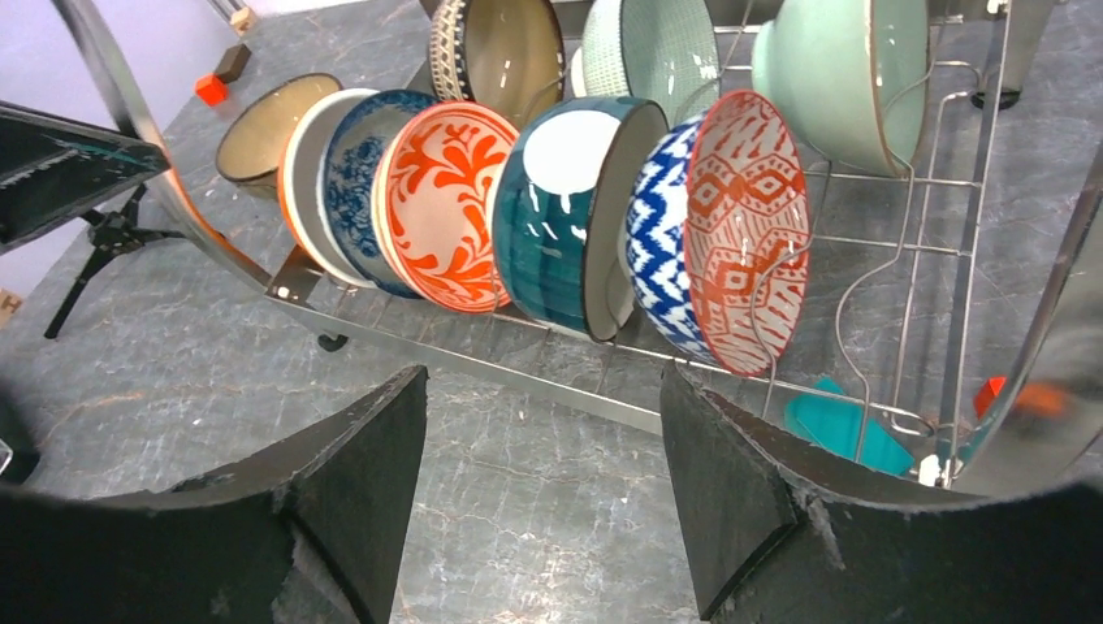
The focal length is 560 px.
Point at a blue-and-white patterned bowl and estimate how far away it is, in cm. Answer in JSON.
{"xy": [660, 198], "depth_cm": 20.5}
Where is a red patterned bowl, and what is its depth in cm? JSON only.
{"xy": [748, 233], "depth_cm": 27.1}
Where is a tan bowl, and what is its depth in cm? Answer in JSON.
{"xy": [254, 142], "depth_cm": 51.9}
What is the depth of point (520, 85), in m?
0.405
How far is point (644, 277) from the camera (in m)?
0.215
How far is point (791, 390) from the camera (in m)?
0.287
